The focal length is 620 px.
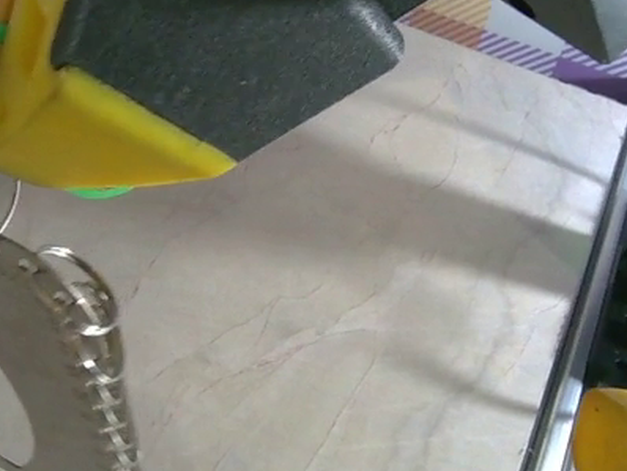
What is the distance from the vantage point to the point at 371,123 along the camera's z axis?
537mm

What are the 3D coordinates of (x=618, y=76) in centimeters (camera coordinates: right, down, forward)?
(32.6, -17.2, 68.3)

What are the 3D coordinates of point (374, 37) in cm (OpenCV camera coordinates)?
(0.9, -3.1, 9.5)

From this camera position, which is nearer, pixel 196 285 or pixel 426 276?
pixel 196 285

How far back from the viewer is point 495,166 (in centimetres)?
52.0

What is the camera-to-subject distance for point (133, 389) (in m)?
0.336

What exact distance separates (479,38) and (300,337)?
19.75 inches

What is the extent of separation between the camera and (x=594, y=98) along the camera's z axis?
24.36 inches

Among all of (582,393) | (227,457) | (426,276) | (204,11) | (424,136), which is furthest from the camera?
(424,136)

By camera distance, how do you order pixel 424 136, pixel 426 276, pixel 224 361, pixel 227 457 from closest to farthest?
1. pixel 227 457
2. pixel 224 361
3. pixel 426 276
4. pixel 424 136

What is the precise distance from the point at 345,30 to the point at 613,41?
3.7cm

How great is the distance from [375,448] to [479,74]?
1.361ft

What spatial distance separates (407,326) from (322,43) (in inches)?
12.61

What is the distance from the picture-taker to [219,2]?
76 mm

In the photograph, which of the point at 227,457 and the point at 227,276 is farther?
the point at 227,276

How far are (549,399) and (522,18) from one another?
1.552ft

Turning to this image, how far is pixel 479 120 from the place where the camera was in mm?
564

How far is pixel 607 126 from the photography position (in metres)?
0.588

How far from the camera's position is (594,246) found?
47.0 centimetres

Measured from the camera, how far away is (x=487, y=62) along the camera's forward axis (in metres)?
0.639

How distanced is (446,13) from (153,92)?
71.6cm

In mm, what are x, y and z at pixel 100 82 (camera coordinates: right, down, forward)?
(-27, -19, 75)
